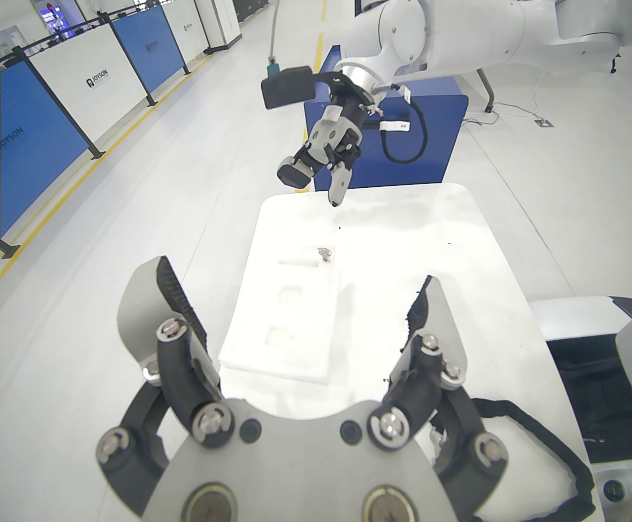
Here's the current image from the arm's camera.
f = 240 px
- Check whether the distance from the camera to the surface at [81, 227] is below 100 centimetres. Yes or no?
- No.
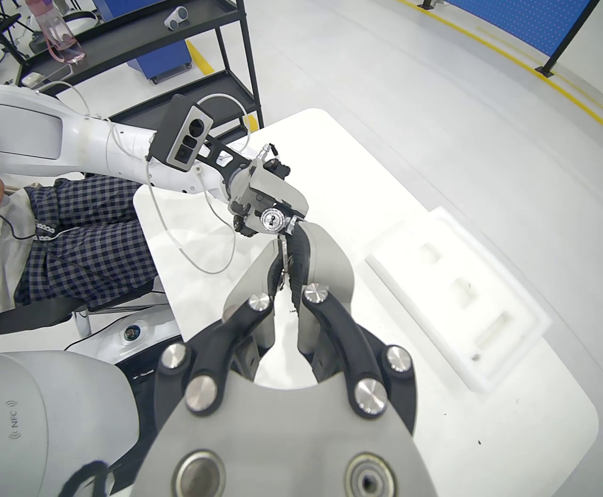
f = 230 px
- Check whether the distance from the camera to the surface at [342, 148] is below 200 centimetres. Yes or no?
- Yes.
